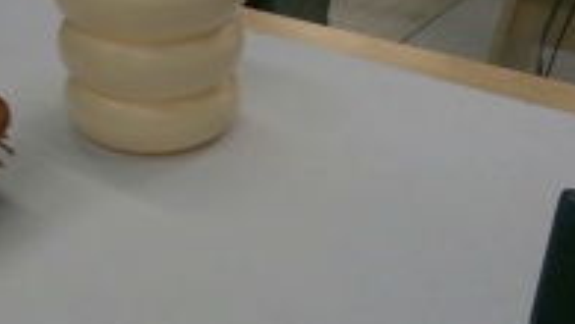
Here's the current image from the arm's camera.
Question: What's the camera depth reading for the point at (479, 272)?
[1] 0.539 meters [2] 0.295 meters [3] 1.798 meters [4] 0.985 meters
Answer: [2]

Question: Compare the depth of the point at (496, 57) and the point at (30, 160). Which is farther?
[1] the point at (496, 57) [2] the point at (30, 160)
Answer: [1]

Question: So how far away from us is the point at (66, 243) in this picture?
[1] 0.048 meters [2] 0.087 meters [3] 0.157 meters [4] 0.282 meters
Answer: [4]

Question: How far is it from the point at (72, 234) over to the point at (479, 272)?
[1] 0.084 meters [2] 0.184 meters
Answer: [2]

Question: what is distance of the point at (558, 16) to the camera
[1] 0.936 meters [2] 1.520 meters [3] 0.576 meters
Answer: [2]

